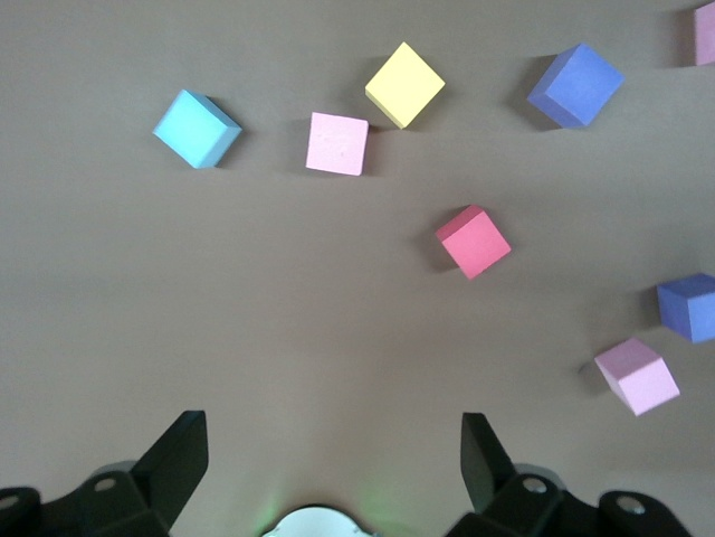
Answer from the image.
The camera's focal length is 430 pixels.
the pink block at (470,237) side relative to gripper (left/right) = right
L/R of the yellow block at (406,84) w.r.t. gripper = right
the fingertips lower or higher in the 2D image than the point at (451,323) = lower
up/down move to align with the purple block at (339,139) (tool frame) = up: 18.1 cm
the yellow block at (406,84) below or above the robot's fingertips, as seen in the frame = above
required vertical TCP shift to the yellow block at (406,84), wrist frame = up: 23.5 cm
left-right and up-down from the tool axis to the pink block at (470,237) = right: 13.7 cm, up: 7.3 cm
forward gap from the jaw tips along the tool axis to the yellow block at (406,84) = 31.3 cm
